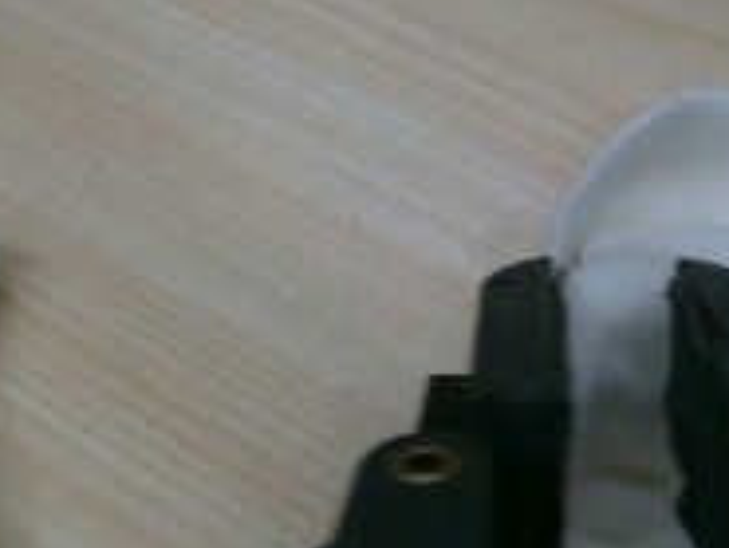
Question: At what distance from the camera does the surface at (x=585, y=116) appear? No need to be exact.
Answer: 0.15 meters

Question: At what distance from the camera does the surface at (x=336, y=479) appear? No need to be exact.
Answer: 0.13 meters

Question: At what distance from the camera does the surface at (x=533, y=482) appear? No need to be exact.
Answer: 0.07 meters

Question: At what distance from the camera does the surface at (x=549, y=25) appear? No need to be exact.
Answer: 0.16 meters

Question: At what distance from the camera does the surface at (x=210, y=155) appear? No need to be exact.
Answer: 0.15 meters

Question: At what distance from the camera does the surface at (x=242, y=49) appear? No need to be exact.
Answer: 0.16 meters

